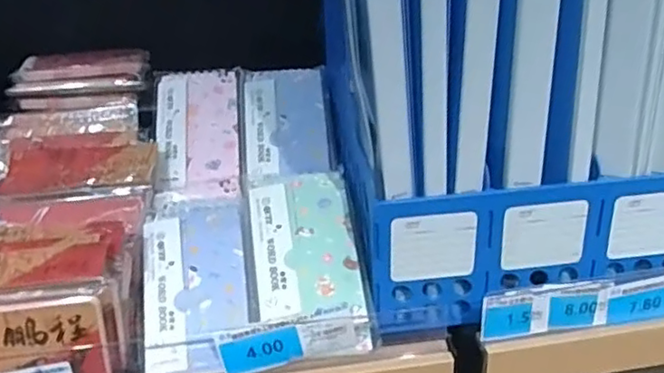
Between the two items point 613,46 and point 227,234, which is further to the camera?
point 227,234

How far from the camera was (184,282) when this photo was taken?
466mm

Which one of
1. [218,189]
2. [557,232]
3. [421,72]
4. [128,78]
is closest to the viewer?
[421,72]

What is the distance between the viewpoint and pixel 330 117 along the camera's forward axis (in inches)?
23.28

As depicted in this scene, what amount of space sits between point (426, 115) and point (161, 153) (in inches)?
10.68

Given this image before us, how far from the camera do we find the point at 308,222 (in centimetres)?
48.0

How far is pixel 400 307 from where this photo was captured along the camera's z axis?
47.0cm

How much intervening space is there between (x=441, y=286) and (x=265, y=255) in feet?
0.440

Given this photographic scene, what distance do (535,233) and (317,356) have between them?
0.181m

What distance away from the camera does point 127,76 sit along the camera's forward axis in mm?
631

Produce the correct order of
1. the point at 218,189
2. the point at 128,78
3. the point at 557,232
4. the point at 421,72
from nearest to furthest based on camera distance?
1. the point at 421,72
2. the point at 557,232
3. the point at 218,189
4. the point at 128,78

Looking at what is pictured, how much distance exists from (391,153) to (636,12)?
18.5cm

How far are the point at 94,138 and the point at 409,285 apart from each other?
31.1 centimetres

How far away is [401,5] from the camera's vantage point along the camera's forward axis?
15.27 inches

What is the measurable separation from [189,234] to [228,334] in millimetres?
94

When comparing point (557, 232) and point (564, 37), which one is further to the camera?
point (557, 232)

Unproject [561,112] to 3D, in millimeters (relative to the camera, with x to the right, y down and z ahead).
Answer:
(160, -51, 434)

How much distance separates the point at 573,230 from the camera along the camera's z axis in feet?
1.505

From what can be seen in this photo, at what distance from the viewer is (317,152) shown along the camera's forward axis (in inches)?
22.48

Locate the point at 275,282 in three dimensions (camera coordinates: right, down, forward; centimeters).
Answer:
(-4.1, 7.0, 45.3)

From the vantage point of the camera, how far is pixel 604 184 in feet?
1.465

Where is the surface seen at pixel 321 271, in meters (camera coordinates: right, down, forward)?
(-0.008, 0.062, 0.457)
